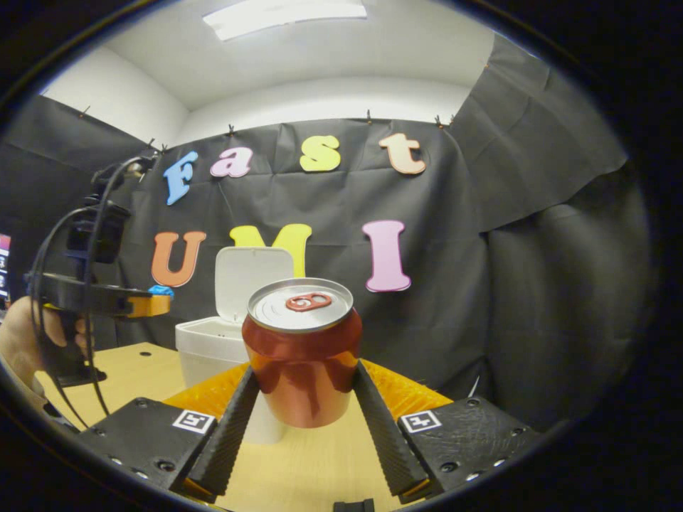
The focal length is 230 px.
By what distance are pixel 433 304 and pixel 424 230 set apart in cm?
32.6

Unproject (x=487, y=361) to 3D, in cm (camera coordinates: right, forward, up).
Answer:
(63.3, 69.6, -47.7)

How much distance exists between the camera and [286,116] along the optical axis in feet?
3.960

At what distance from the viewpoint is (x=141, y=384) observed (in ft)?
1.222

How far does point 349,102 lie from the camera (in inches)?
49.00

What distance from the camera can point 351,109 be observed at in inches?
48.27

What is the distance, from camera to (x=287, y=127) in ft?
3.404

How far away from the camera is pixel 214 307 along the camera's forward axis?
803 millimetres

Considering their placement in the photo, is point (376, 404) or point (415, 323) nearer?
point (376, 404)

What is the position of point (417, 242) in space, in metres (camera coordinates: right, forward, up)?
(0.298, 0.852, 0.062)

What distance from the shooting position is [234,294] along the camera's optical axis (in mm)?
484

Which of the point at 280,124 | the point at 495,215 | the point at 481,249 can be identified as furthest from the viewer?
the point at 280,124

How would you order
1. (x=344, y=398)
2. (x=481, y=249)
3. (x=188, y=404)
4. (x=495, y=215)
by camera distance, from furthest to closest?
(x=481, y=249)
(x=495, y=215)
(x=344, y=398)
(x=188, y=404)

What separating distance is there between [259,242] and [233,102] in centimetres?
171.1

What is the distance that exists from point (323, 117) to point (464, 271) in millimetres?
1205

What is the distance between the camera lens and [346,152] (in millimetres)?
988

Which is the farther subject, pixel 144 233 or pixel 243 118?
pixel 243 118

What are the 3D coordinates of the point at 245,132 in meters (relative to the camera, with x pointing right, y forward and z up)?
(-0.521, 1.038, 0.822)

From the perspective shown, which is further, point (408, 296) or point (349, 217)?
point (349, 217)

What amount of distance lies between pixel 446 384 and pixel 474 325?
1.000ft

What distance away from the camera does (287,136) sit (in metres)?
1.021

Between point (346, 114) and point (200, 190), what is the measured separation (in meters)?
0.972

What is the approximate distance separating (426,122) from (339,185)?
0.697 metres
